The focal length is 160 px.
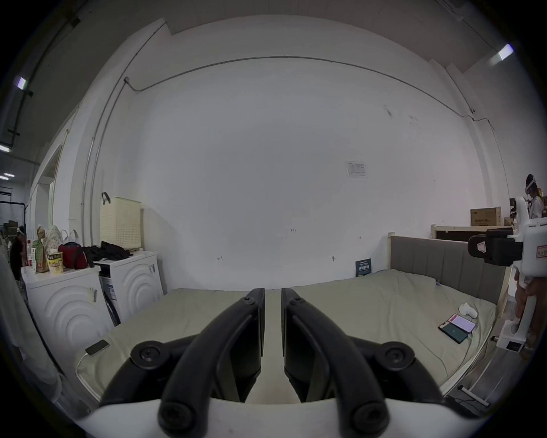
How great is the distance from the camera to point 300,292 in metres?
1.12

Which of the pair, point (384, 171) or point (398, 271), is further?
point (384, 171)

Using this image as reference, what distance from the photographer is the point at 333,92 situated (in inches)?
55.99

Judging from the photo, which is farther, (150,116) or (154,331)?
(150,116)

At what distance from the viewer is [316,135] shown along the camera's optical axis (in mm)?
1387

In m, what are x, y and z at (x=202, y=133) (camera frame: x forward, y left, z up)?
(1.371, 0.707, 0.861)

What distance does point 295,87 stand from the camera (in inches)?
55.82

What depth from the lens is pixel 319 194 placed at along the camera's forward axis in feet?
4.46

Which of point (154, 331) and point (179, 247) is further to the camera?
point (179, 247)

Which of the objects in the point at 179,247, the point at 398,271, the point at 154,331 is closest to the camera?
the point at 154,331

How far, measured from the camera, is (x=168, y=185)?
1346 mm

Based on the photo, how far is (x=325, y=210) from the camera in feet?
4.45

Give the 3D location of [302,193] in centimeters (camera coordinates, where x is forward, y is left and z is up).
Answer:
(135.8, -25.1, 22.1)

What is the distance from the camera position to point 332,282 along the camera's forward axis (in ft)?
4.10

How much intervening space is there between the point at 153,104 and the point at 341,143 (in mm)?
2365

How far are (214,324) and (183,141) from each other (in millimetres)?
1794

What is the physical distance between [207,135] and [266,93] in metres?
0.77

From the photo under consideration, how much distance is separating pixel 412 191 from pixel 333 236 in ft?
3.75

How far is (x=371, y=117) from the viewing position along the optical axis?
1408mm

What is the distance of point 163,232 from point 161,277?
0.46 meters

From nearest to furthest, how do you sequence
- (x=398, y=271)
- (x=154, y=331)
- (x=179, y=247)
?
1. (x=154, y=331)
2. (x=398, y=271)
3. (x=179, y=247)

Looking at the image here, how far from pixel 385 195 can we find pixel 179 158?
2079 mm

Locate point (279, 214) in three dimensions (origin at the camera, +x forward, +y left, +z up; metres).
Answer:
(1.346, -0.050, 0.042)
